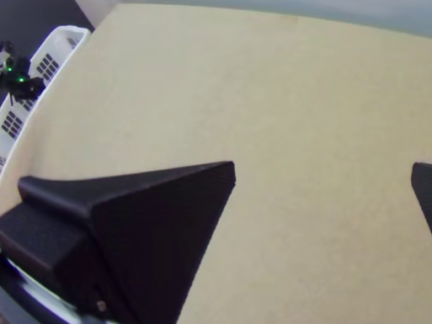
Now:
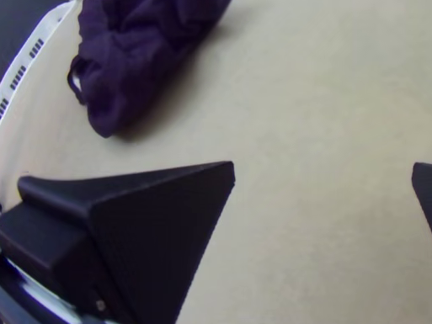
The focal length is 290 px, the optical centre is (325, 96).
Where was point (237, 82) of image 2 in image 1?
[271, 210]
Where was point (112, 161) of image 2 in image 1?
hidden
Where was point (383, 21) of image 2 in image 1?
[399, 167]
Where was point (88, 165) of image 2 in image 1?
hidden
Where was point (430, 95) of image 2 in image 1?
[425, 245]
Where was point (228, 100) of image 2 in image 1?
[265, 226]
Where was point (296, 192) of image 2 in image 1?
[320, 307]
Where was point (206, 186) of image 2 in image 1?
on the gripper
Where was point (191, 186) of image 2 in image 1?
on the gripper
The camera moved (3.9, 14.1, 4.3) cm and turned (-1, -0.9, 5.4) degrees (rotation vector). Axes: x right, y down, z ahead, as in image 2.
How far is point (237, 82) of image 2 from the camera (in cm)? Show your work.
Same point in image 1: (271, 210)
Lens distortion: too large to triangulate
Estimated depth ≈ 26.3 cm
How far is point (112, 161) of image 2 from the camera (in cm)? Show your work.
Same point in image 1: hidden, so can't triangulate
Estimated depth ≈ 23.9 cm
